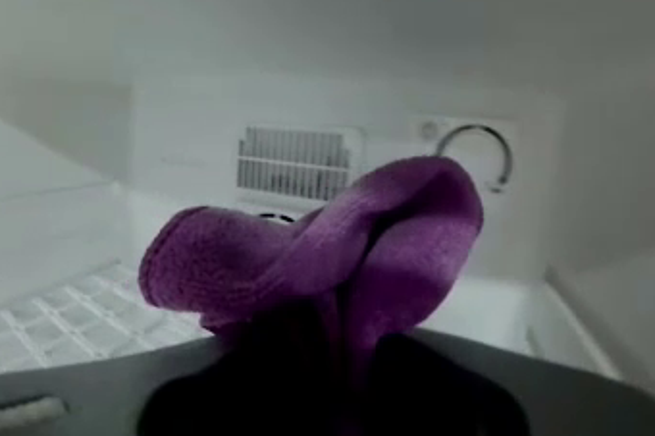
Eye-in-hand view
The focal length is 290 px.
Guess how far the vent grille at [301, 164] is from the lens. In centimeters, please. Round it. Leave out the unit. 18
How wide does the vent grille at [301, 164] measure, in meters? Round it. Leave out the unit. 0.04
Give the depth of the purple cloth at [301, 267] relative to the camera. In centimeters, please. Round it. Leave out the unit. 8
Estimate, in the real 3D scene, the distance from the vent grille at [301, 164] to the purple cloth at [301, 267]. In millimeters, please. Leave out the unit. 104
